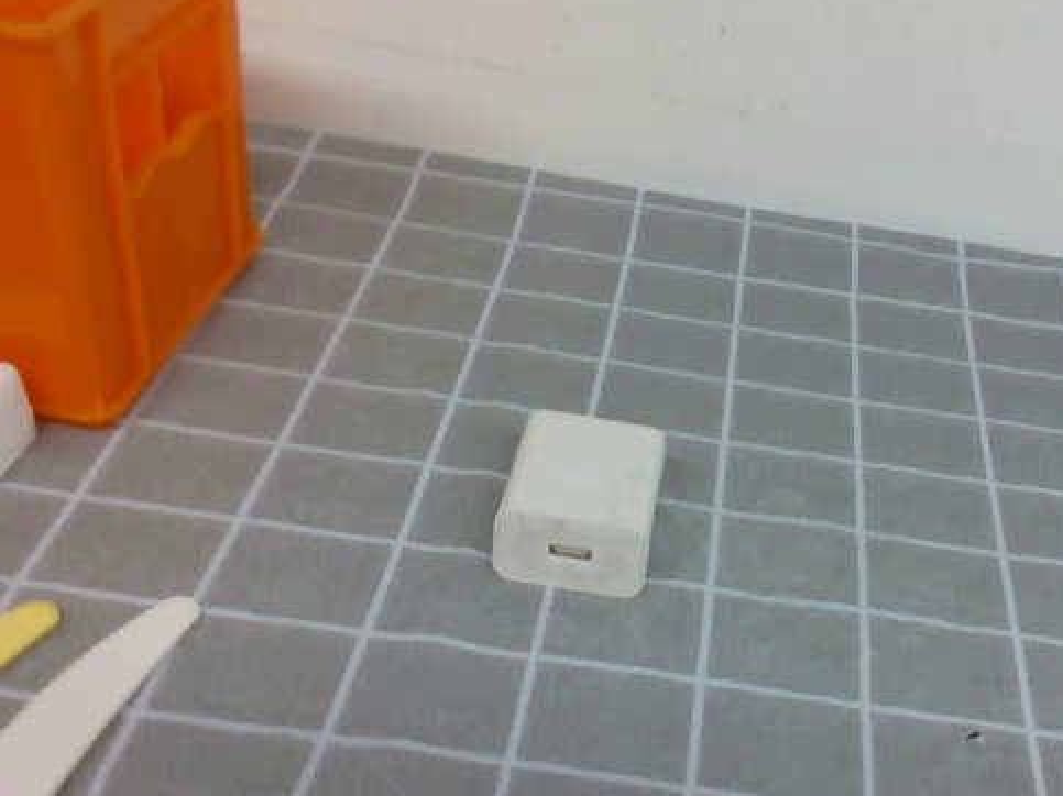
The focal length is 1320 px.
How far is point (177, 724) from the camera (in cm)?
35.0
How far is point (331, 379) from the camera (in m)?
0.464
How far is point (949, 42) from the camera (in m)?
0.540
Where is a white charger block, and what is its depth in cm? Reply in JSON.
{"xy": [579, 504], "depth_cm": 39.0}
